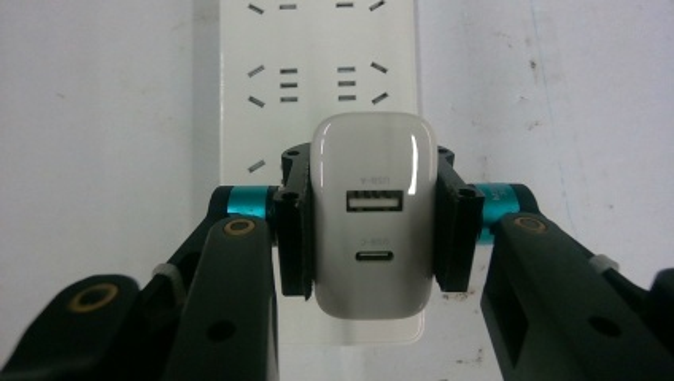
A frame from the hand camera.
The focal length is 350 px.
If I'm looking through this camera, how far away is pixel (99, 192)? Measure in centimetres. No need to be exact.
18 cm
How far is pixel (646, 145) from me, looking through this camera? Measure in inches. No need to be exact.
7 in
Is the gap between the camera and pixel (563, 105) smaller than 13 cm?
No
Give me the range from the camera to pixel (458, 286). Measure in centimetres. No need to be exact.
9 cm
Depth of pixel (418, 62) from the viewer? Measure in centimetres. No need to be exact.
18 cm
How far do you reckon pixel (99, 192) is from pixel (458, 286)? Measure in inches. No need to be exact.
7 in
